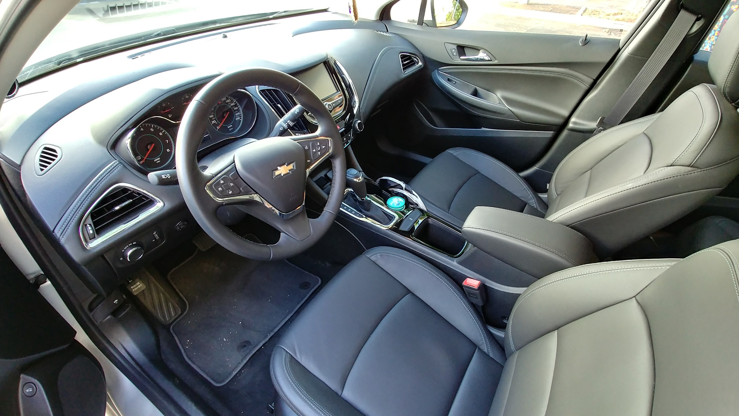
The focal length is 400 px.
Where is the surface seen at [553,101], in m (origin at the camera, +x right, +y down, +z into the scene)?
(0.91, -0.52, 1.98)

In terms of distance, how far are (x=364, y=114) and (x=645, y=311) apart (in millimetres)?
1403

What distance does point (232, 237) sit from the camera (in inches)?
37.7

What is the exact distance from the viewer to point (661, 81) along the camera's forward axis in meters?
1.68

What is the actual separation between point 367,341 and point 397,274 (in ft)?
0.78

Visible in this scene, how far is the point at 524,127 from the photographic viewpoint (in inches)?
80.7

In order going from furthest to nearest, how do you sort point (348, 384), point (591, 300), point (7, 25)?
1. point (348, 384)
2. point (591, 300)
3. point (7, 25)

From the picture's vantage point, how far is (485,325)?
45.3 inches

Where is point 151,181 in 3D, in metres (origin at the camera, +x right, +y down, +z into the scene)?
(-0.57, -0.07, 1.04)

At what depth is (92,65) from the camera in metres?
1.31

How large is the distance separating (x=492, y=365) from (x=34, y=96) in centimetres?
146

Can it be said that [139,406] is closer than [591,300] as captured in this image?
No

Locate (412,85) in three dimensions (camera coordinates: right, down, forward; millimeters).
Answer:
(229, -661, 2152)

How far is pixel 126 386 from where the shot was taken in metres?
1.24

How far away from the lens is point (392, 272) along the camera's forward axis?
1244 millimetres

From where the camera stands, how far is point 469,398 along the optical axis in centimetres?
99

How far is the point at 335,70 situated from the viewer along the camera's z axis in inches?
66.6

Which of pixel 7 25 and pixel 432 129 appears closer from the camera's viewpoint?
pixel 7 25

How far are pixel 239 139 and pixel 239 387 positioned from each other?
91 cm

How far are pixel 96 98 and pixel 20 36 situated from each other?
49cm

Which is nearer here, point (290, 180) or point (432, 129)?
point (290, 180)

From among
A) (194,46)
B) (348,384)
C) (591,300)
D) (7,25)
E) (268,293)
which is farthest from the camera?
(268,293)

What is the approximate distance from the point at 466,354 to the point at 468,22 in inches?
70.5
